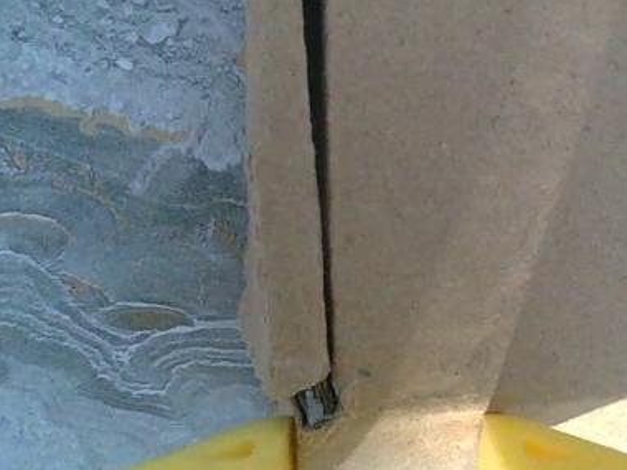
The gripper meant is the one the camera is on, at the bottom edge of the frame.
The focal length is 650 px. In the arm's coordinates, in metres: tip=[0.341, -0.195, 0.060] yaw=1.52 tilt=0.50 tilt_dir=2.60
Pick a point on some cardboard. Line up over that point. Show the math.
Cardboard: pixel (611, 75)
Where the gripper would land: (385, 452)
Error right in the picture: about 0.033 m
Error up in the picture: about 0.055 m
Picture right, in the arm's axes = (cos(yaw), sin(yaw)) = (cos(1.52), sin(1.52)) = (0.051, 0.999)
Picture up, in the arm's axes = (-sin(yaw), cos(yaw)) = (-0.999, 0.051)
Move = error right * picture right + error up * picture up = 0.033 * (0.051, 0.999) + 0.055 * (-0.999, 0.051) = (-0.053, 0.036) m
Target = tip + move = (0.341, -0.195) + (-0.053, 0.036) = (0.288, -0.159) m
Distance to move = sqrt((-0.053)^2 + 0.036^2) = 0.064 m
Lined up before the move (within 0.02 m)? 0.064 >= 0.02, so no
